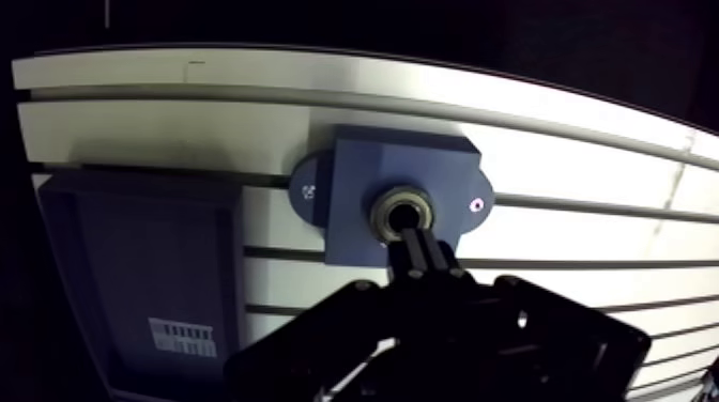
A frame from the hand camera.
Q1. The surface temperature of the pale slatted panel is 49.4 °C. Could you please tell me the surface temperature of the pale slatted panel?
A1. 49.4 °C

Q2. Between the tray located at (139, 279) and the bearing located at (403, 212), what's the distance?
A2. 18.3 centimeters

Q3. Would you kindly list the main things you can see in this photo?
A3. There is a black gripper, a blue-grey fixture holding a metallic piece, a dark tray-like object with a label, and a pale slatted panel.

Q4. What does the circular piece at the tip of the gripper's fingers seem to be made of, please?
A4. It seems to be made of metal.

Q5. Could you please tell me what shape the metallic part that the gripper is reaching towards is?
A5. It is round, like a ring with a dark hole in the middle.

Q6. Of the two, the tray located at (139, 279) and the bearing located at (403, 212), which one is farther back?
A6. The tray

